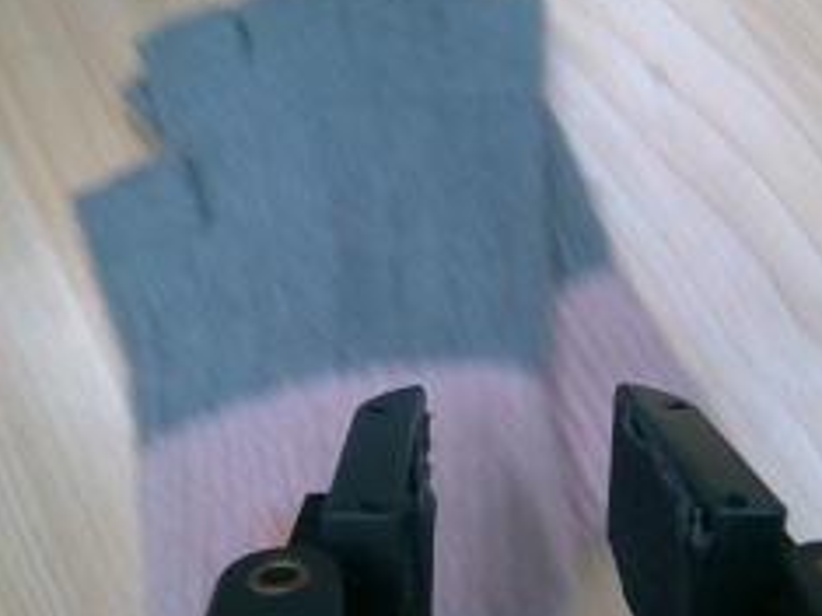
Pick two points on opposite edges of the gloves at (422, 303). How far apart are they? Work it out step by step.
Real span ≈ 11.2 cm
Edge pixels: (126, 357), (611, 270)
Span in the image = √((611 - 126)² + (357 - 270)²) = 493 px
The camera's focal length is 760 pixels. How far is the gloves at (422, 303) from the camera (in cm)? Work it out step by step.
Distance = focal length · real span / span in the image = 760 · 11.2 / 493 = 17.3 cm
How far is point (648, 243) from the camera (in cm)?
17.8
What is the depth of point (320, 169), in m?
0.178
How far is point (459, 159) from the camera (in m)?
0.176
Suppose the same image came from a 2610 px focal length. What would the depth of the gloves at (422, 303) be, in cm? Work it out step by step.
Distance = focal length · real span / span in the image = 2610 · 11.2 / 493 = 59.3 cm
